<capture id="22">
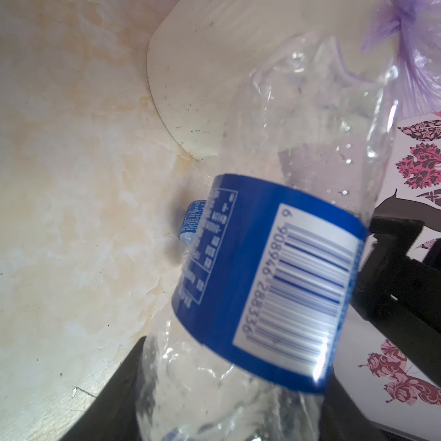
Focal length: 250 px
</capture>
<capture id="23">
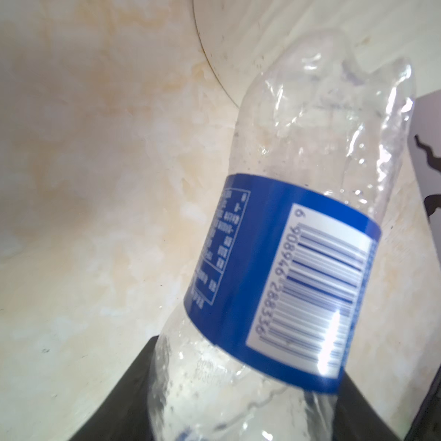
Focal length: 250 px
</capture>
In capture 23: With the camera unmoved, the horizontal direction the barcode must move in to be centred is left.
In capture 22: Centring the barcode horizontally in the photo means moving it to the left.
